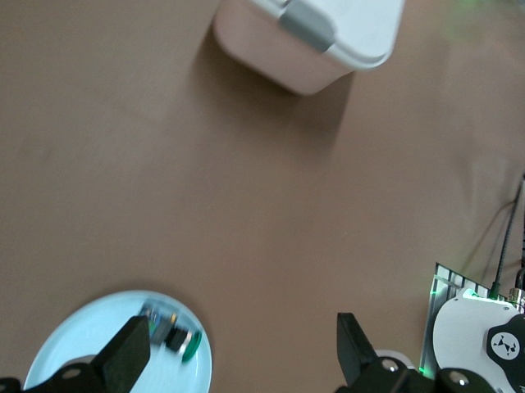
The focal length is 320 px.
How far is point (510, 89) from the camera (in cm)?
79.3
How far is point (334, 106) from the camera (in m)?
0.547
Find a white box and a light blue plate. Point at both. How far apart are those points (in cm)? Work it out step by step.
White box: pixel (303, 44), depth ≈ 36.7 cm
Light blue plate: pixel (83, 335), depth ≈ 34.6 cm
Offset in the image plane ≈ 41.1 cm
Depth offset = 36.7 - 34.6 = 2.1 cm
Straight-line distance = sqrt(offset in the image plane^2 + depth offset^2) = sqrt(41.1^2 + 2.1^2) = 41.2 cm
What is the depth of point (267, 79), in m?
0.500
